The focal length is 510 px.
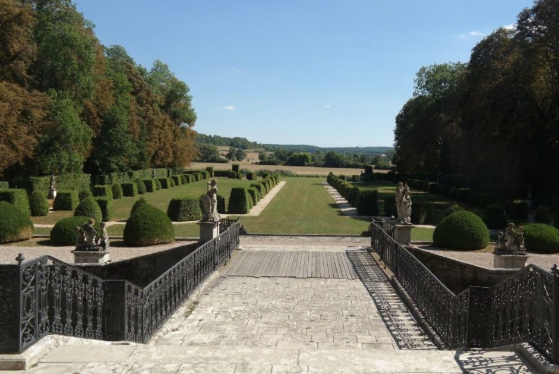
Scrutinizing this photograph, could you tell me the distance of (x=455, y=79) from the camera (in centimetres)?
5227

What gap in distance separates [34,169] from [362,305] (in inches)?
1200

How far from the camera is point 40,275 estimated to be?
5.73m

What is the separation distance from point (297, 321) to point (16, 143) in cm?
2435

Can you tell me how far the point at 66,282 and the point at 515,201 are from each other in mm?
27312

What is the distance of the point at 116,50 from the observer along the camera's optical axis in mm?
59706

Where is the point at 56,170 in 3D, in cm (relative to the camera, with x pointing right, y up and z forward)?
(-1511, 109, 3492)

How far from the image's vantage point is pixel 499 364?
5326 mm

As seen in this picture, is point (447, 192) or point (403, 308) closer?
point (403, 308)

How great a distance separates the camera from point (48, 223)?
23.9 metres

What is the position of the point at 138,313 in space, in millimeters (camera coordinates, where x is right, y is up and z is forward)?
(-2095, -1883, 7676)

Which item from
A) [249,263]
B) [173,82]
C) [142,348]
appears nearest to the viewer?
[142,348]

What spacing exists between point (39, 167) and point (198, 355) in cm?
3268

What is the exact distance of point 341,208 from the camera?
3202 cm

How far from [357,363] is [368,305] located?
16.7ft

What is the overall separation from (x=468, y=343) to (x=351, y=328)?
1.90m

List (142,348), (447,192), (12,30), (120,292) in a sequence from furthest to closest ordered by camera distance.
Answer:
(447,192) → (12,30) → (120,292) → (142,348)

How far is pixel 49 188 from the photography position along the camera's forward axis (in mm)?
34684

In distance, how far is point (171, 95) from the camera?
66.2m

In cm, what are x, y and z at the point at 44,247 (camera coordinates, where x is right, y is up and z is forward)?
(-808, -206, 1771)

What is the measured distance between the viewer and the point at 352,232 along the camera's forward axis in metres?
21.9

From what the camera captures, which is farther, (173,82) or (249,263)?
(173,82)

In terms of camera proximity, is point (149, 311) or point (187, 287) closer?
point (149, 311)
